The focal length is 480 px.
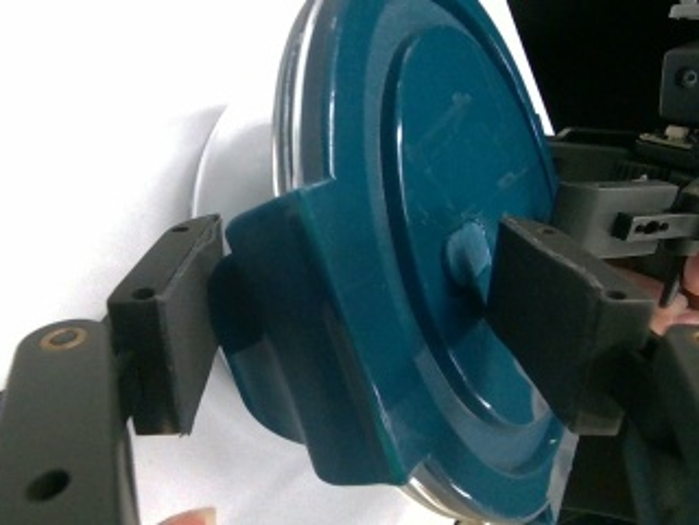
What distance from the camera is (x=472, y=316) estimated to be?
0.330 ft

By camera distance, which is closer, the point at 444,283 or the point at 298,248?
the point at 298,248

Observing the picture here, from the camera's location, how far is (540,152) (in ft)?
0.54

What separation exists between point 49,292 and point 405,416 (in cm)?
8.1

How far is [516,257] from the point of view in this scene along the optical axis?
0.302 ft

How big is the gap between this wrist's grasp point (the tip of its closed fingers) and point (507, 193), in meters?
0.05

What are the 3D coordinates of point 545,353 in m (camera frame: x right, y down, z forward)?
(0.034, 0.016, 0.085)

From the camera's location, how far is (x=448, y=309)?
93 mm

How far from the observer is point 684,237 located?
0.527 feet

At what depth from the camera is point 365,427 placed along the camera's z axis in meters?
0.07

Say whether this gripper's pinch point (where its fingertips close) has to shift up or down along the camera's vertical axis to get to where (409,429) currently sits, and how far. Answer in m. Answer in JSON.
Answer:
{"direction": "down", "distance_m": 0.032}

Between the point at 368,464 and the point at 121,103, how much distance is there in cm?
11.1

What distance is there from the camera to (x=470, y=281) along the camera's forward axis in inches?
4.03

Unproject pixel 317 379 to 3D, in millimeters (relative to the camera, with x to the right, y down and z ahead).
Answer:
(-5, 19, 77)

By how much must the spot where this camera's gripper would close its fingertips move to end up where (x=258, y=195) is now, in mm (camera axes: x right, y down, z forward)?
(-29, -17, 46)

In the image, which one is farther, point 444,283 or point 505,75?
point 505,75

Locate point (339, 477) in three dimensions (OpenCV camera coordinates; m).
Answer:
(-0.002, 0.036, 0.079)

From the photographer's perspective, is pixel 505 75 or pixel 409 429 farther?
pixel 505 75

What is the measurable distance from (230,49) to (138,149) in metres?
0.06

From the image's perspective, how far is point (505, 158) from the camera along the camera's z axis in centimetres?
13.7

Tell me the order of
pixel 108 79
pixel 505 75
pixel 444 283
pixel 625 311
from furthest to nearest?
pixel 505 75 > pixel 108 79 > pixel 444 283 > pixel 625 311

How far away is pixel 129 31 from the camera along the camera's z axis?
13.3cm

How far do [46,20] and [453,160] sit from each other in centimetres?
10.6

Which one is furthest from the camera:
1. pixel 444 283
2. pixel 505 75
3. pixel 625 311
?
pixel 505 75

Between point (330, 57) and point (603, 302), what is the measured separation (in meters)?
0.06

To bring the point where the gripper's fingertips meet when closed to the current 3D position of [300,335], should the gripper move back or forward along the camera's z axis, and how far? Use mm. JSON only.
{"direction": "back", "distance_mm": 31}

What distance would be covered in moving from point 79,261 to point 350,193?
0.07m
